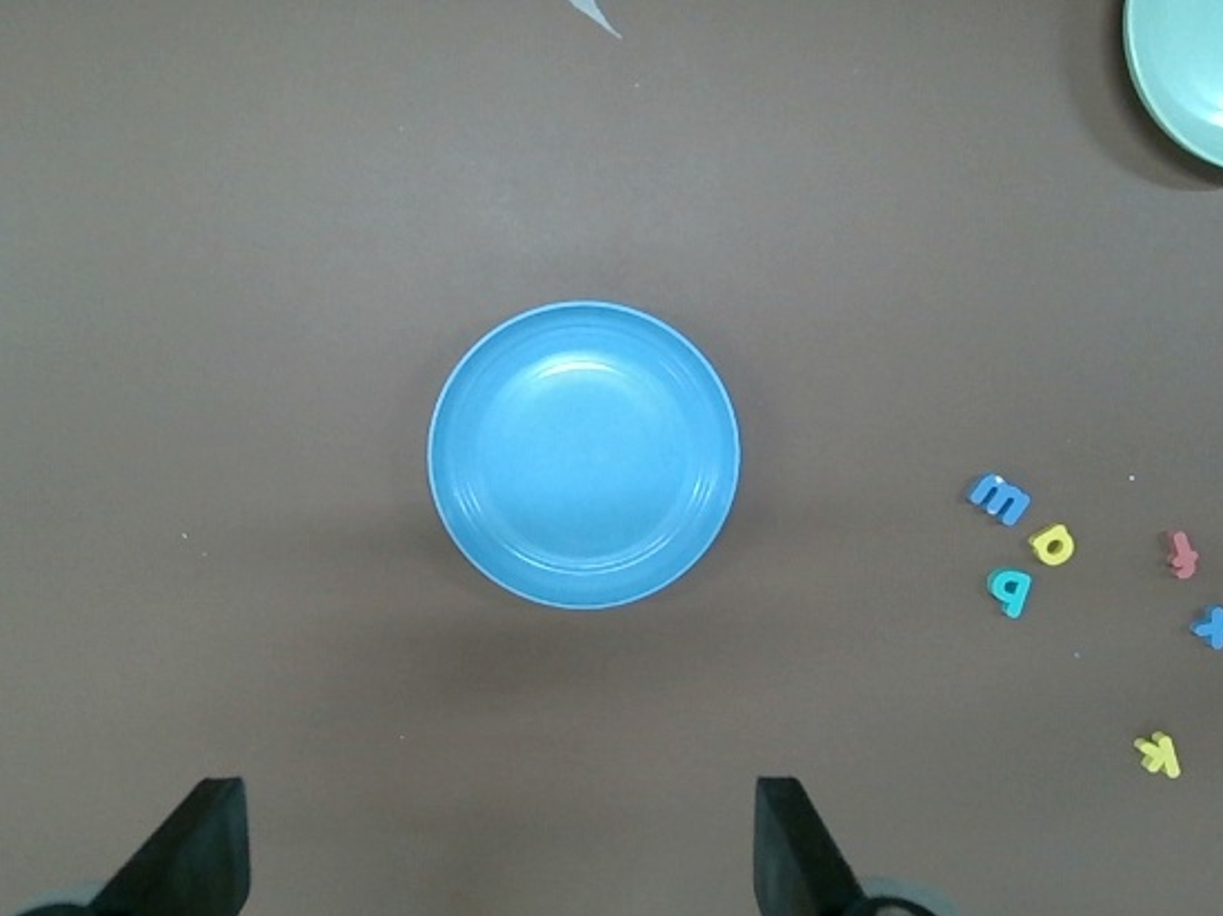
Set the gripper width for the blue plate seen at [583, 439]: how wide is it? Use centimetres.
About 19.6 cm
If I'm looking through this camera, how far away is the blue plate seen at [583, 439]? Use centimetres.
About 56.0 cm
